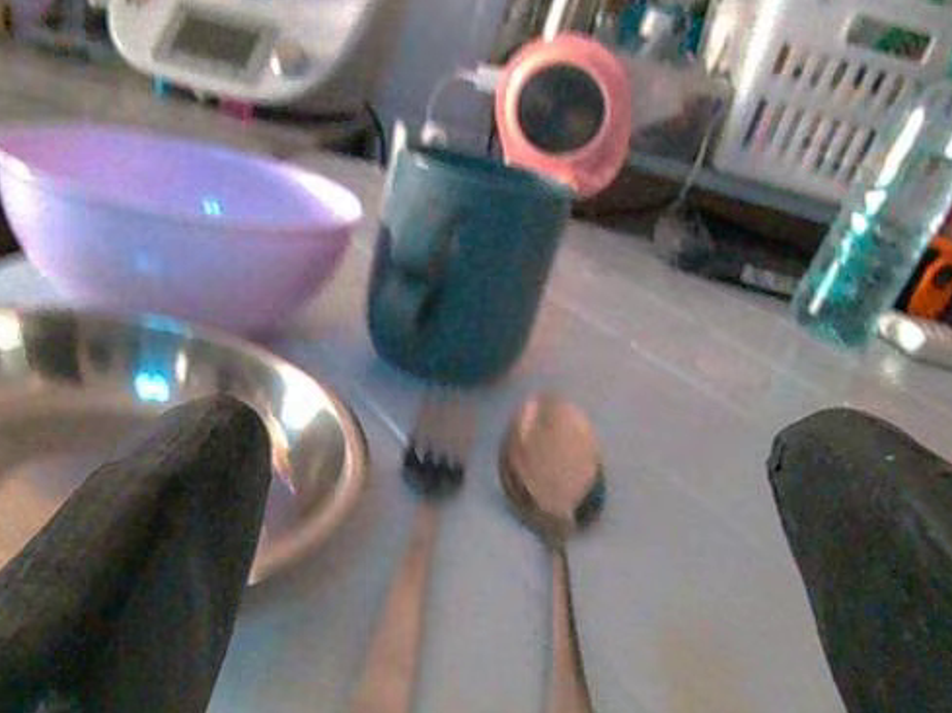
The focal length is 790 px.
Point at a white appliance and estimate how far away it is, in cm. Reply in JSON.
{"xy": [222, 30], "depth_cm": 81.6}
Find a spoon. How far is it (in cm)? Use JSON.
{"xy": [548, 460], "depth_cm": 27.4}
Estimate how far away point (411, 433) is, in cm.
28.1
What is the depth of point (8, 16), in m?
0.90
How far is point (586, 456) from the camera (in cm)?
27.6
